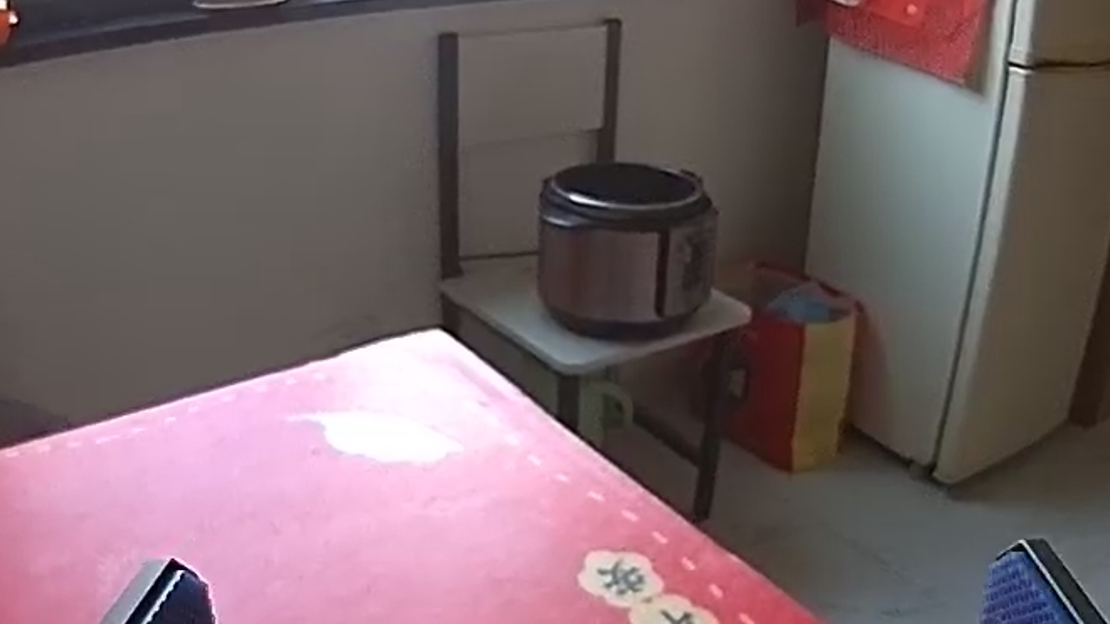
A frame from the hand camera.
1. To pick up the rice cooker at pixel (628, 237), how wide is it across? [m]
0.263 meters.
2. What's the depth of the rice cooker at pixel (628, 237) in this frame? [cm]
150.4 centimeters.
